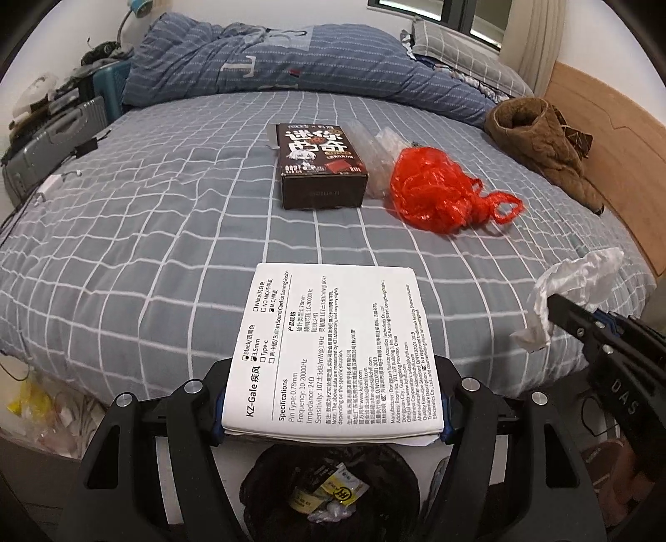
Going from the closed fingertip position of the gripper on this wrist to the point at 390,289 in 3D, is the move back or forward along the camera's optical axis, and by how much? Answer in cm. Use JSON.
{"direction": "back", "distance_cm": 3.6}

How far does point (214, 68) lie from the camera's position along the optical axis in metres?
0.61

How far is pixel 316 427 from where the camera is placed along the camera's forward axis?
0.06 m

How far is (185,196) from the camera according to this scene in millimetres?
255

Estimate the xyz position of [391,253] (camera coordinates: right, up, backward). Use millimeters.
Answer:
(57, 19, -232)

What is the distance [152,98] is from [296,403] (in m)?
1.07

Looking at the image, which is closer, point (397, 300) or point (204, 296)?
point (397, 300)

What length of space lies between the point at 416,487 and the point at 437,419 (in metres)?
0.39

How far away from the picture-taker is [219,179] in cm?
28.6

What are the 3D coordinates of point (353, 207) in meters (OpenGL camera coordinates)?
(0.025, 0.074, -0.278)

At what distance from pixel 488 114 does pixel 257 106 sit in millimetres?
741

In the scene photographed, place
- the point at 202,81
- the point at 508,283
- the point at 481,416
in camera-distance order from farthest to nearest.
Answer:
the point at 202,81 > the point at 508,283 > the point at 481,416

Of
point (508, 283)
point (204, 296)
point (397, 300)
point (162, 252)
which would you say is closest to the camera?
point (397, 300)

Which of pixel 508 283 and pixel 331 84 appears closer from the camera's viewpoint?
pixel 508 283

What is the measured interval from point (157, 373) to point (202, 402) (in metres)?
0.13

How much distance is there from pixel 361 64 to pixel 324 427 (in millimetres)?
954

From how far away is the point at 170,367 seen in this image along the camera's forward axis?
0.496 feet

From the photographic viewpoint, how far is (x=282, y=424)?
6.0 centimetres

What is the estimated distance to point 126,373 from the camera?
0.479 feet

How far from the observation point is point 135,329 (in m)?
0.15

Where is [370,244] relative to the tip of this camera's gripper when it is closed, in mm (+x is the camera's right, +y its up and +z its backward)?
(38, 63, -108)

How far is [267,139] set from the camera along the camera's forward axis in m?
0.38

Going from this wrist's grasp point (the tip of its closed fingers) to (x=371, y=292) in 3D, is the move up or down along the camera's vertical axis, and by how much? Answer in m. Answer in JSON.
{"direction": "up", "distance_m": 0.028}

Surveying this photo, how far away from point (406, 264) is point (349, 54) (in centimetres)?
83.3

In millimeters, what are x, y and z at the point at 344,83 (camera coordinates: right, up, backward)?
(48, 656, -704)

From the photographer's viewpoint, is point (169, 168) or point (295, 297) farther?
point (169, 168)

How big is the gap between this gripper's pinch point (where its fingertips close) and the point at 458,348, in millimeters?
115
